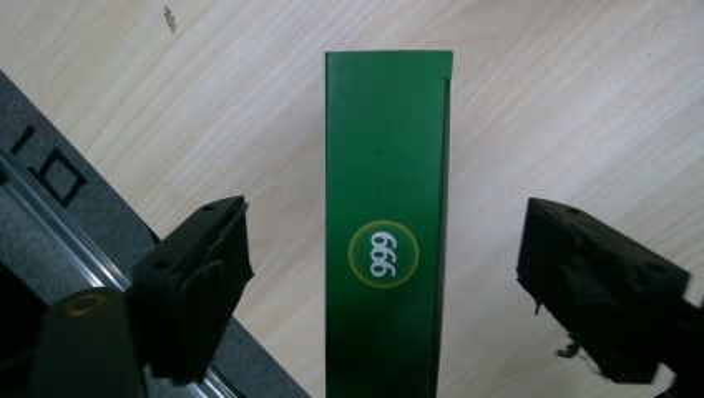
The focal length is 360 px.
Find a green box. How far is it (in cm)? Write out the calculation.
Pixel: (387, 87)
Edges: (327, 224), (444, 224)
Apparent size = 444 - 327 = 117 px
True size ≈ 2.7 cm
Depth = focal length · true size / apparent size = 360 · 2.7 / 117 = 8.3 cm
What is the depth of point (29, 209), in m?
0.979
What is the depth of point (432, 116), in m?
0.079
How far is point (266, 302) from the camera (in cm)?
24.8
